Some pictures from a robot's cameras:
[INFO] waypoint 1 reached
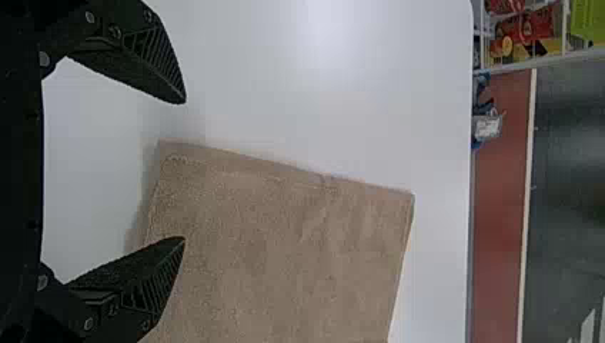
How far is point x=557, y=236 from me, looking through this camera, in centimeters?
322.2

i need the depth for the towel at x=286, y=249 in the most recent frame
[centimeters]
31.7

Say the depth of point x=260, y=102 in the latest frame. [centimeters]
29.0

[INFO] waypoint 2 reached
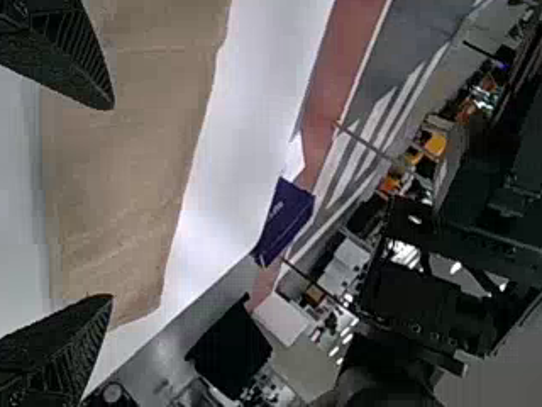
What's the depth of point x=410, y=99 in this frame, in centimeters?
589.9

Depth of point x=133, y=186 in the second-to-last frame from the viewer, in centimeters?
23.6

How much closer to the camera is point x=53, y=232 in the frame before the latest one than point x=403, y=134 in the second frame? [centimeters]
718.2

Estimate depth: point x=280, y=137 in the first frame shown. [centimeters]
30.6

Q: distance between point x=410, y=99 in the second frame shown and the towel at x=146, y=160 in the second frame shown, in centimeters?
619.8

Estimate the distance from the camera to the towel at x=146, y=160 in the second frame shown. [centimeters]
40.4

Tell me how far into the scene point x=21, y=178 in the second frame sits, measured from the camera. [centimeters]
28.8

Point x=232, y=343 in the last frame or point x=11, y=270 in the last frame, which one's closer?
point x=11, y=270 in the last frame

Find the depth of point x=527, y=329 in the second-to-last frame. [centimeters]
297.3

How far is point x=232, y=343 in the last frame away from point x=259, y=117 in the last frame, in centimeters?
461.8

